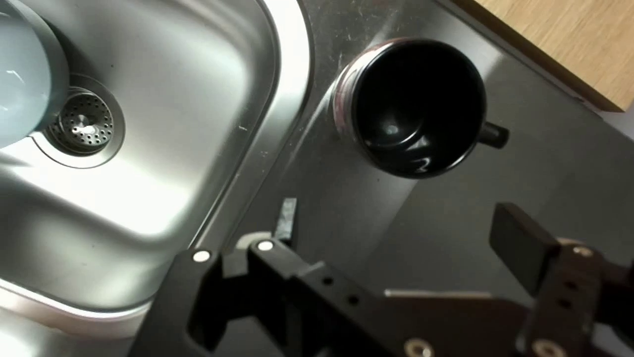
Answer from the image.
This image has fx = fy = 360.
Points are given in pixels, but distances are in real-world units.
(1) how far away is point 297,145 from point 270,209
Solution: 6.7 cm.
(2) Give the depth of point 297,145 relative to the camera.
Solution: 33.3 cm.
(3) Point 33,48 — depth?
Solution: 36.9 cm.
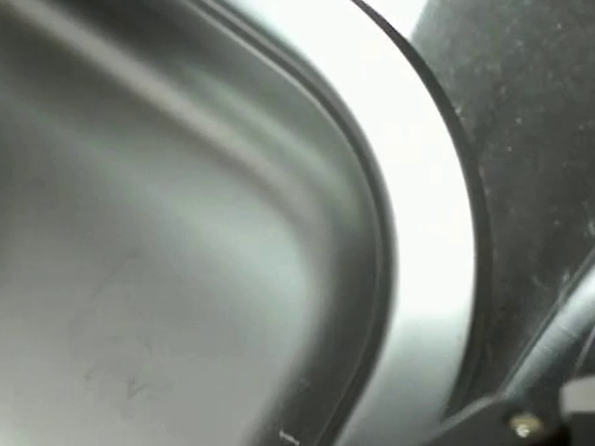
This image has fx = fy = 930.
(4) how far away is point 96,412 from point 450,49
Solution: 25.0 cm.
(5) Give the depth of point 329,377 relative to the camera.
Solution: 40.5 cm.
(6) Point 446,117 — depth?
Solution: 28.0 cm.
